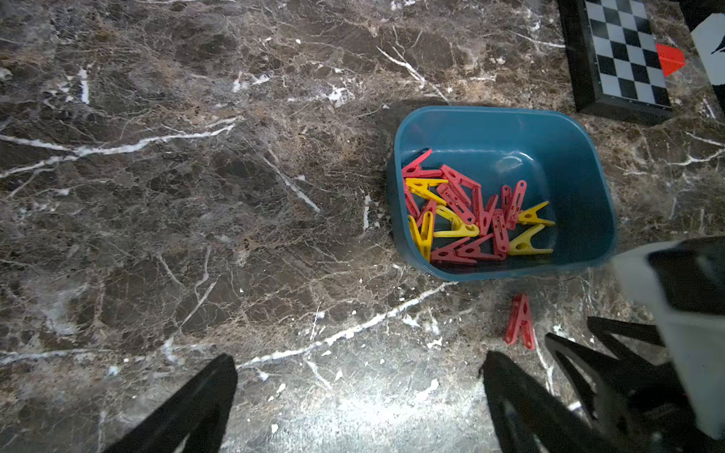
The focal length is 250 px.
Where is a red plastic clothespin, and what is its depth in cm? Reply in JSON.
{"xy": [457, 205], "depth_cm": 29.8}
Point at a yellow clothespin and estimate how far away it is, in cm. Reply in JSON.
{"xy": [522, 247], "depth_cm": 30.7}
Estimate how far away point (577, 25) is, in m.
0.401
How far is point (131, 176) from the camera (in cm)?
25.4
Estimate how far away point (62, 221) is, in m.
0.235
